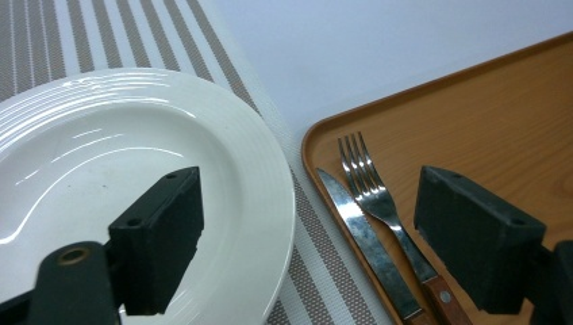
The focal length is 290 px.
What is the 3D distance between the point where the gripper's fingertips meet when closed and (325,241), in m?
0.088

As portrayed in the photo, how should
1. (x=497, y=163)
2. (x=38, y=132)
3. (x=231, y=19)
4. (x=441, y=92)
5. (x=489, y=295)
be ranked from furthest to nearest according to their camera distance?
(x=231, y=19) > (x=441, y=92) > (x=497, y=163) > (x=38, y=132) > (x=489, y=295)

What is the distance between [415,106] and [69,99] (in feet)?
0.858

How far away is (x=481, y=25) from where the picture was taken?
1.078 feet

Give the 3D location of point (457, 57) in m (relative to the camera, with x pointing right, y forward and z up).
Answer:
(0.175, 0.294, 0.106)

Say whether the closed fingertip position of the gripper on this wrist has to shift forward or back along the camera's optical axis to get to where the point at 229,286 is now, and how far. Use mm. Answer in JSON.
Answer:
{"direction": "forward", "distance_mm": 33}

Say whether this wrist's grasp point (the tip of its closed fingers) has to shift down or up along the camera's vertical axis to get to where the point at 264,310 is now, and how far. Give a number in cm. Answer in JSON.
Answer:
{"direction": "down", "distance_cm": 6.2}

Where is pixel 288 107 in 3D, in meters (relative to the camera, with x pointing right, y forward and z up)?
(0.003, 0.243, 0.045)

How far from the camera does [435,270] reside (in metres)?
0.178

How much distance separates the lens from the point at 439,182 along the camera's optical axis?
87 mm

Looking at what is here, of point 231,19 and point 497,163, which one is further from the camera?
point 231,19

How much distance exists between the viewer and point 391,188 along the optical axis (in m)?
0.207

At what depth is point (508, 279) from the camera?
0.067 m

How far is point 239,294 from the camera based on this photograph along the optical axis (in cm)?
14.1

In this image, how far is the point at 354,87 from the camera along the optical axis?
262 mm

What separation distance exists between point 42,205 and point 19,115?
0.058 metres

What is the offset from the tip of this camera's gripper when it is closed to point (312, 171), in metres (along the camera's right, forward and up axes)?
(0.009, 0.094, 0.000)

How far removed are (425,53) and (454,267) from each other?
0.271 metres

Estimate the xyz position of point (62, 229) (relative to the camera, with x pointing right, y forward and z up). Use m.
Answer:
(-0.132, 0.173, -0.040)

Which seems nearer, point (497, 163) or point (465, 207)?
point (465, 207)

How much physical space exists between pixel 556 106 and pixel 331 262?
256 millimetres

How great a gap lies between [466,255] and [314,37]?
0.265m

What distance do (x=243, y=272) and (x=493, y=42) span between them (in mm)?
349

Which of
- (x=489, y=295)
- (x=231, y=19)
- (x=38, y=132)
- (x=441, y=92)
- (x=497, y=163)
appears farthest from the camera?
(x=231, y=19)

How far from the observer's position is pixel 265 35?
0.951ft

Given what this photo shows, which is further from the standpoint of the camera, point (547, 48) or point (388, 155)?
point (547, 48)

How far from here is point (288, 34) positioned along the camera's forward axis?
11.55 inches
